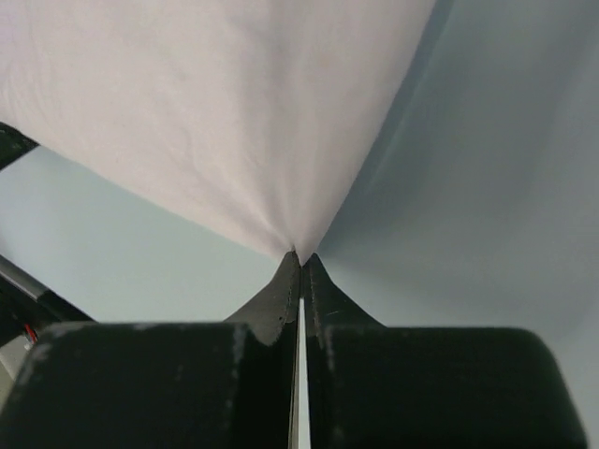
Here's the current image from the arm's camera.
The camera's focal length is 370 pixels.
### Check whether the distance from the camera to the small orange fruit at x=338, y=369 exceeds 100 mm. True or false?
Not in this picture.

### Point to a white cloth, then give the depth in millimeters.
x=215, y=103, 181 mm

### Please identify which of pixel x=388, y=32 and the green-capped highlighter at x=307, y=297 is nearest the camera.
Not in this picture.

